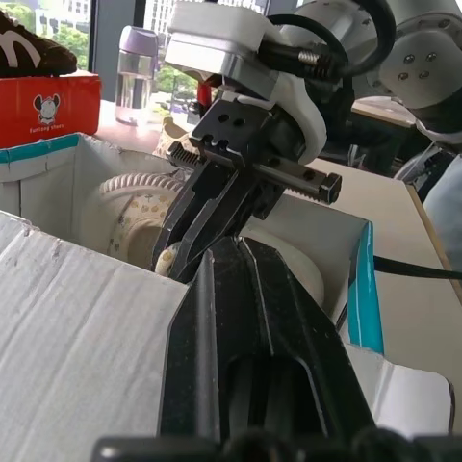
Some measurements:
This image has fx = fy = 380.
> How far from the camera would you say the lid at x=139, y=40 is, in cm? Roughly is fine.
65
> Estimate the lid at x=139, y=40's real width, not how big it looks in the image. Give it in cm. Roughly is fine.
4
> real length of the lid at x=139, y=40, in cm? Roughly is fine.
6
